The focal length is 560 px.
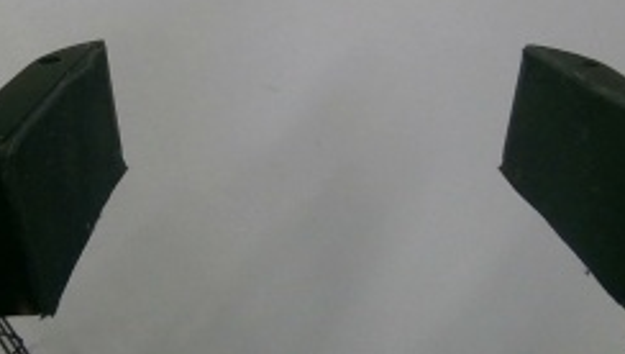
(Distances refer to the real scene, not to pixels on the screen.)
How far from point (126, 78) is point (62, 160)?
103 mm

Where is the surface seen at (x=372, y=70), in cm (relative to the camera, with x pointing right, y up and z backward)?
(2.1, 3.8, -19.5)

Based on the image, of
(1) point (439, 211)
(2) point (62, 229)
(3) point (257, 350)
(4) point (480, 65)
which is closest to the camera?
(2) point (62, 229)

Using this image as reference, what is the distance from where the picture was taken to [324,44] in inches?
7.75

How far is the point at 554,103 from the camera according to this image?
100 mm

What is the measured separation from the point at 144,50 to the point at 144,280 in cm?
7.9

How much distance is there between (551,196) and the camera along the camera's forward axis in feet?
0.338

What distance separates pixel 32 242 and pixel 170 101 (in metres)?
0.109

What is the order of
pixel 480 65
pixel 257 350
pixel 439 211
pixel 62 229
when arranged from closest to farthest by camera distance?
pixel 62 229, pixel 257 350, pixel 439 211, pixel 480 65

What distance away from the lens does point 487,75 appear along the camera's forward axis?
0.200 m

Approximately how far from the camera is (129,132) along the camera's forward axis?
0.177 metres

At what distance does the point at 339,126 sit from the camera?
18.6 cm

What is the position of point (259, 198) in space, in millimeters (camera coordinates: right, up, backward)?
(-17, -7, -174)

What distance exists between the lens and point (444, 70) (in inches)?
7.81

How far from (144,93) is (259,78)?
3.9 cm

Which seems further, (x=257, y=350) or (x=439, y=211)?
(x=439, y=211)

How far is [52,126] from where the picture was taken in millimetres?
84

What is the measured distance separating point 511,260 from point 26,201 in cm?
14.3

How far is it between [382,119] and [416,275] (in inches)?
2.07

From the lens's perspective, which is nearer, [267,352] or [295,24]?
[267,352]

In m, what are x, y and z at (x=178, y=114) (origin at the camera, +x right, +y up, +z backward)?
(-0.045, 0.021, -0.181)

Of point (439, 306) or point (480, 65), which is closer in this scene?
point (439, 306)

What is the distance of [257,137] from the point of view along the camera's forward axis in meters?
0.181
